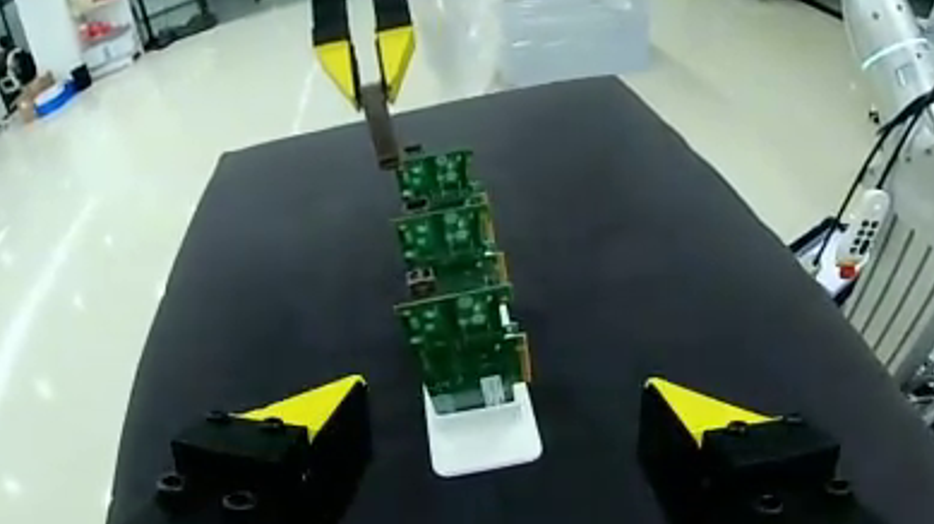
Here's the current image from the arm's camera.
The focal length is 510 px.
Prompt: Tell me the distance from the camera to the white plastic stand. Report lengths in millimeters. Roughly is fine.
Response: 340

